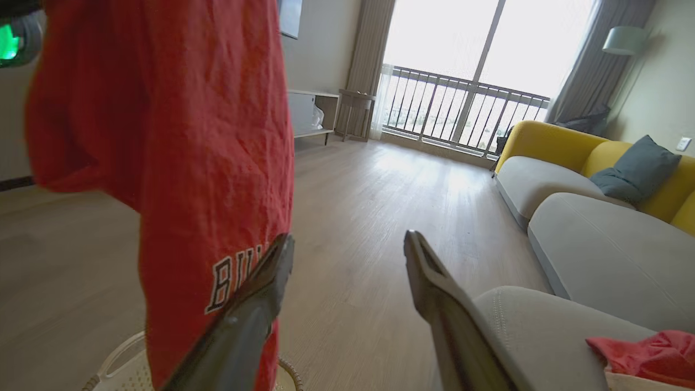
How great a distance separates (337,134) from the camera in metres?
3.46

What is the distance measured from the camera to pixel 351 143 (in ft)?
10.37

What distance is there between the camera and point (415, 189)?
2.05 meters

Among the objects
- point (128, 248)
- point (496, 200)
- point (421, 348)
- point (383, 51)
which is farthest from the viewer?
point (383, 51)

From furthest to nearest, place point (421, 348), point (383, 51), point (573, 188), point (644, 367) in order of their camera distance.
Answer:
1. point (383, 51)
2. point (573, 188)
3. point (421, 348)
4. point (644, 367)

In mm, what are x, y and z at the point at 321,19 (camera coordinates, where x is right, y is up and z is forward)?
(-248, 1705, 2636)

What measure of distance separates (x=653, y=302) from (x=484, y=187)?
191.9cm

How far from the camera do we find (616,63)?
2669 millimetres

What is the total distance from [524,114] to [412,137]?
1323 mm

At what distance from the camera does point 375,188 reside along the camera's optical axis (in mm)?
1911

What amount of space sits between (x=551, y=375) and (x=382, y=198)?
144.5cm

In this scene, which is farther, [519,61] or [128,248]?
[519,61]

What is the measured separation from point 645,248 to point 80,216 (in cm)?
192.1

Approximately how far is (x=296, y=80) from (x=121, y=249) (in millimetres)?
2105

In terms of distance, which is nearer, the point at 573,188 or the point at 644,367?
the point at 644,367

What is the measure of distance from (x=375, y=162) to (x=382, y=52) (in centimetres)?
157.9

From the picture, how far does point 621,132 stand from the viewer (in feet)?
8.00

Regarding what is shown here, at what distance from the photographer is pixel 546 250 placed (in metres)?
1.22

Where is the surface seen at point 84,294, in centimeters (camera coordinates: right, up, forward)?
(-69.9, -26.4, 70.0)

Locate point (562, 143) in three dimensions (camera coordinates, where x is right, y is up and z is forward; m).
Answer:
(1.822, 0.443, 2.305)

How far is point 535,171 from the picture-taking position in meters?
1.79

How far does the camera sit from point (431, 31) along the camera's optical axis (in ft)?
10.93

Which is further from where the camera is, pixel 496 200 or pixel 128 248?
pixel 496 200
